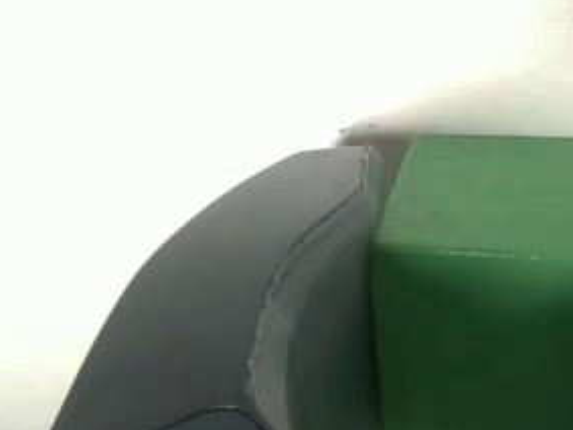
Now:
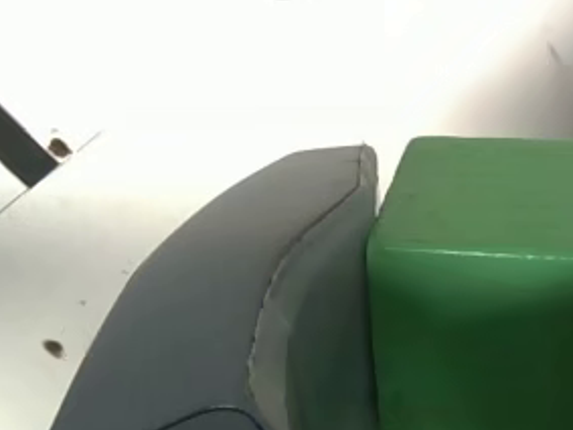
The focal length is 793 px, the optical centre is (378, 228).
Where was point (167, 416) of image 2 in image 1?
on the gripper
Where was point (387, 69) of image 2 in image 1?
out of view
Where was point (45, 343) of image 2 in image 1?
out of view
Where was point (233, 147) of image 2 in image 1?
out of view
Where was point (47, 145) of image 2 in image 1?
out of view
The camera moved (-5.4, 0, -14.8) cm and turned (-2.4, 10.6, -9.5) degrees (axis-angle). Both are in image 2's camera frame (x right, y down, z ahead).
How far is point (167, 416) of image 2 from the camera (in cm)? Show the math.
Same point in image 1: it moves with the camera, so can't triangulate
Depth ≈ 7.6 cm
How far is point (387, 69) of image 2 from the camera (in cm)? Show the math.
Same point in image 1: out of view, so can't triangulate
Depth ≈ 27.5 cm
